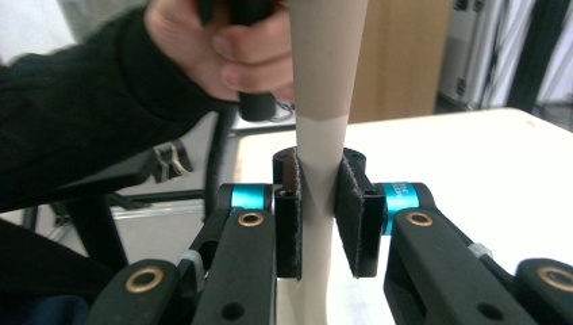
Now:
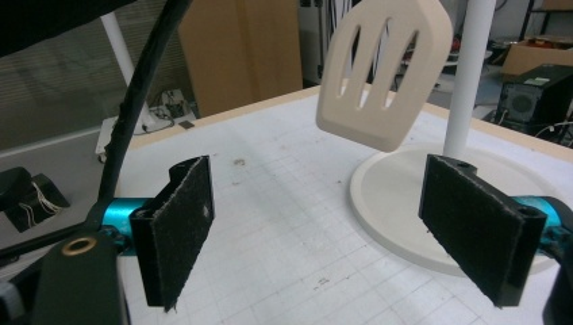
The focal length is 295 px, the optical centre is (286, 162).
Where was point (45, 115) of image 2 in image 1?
hidden
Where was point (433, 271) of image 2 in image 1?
out of view
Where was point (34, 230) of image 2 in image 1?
[166, 185]
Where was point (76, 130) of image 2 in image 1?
hidden
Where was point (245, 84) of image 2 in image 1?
[371, 89]
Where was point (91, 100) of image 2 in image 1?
hidden
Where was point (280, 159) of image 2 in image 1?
hidden
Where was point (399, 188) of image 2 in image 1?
out of view
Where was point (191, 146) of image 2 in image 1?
hidden
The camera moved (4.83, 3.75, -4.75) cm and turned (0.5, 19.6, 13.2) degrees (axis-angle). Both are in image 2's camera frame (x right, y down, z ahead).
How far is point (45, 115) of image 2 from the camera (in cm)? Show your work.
Match in image 1: hidden, so can't triangulate
Depth ≈ 233.9 cm
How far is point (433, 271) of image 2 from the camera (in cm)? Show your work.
Match in image 1: out of view, so can't triangulate
Depth ≈ 24.9 cm
